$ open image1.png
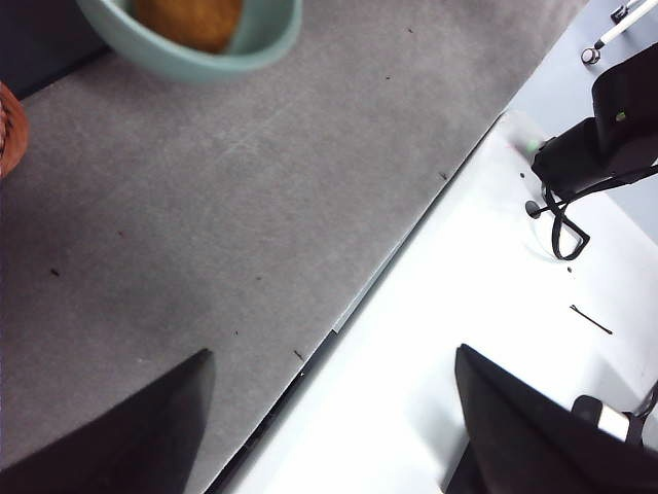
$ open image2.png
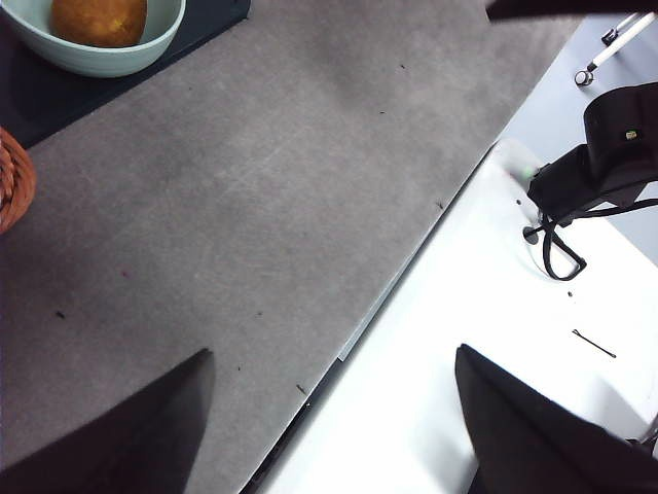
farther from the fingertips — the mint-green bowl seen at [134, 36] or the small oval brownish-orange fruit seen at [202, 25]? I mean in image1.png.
The small oval brownish-orange fruit.

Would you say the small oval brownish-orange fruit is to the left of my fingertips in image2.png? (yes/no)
Yes.

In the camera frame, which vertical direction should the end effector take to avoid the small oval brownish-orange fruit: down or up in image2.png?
Down.

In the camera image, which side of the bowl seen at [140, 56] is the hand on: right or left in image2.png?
Right.

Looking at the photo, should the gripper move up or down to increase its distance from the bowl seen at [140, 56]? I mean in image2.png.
Down.

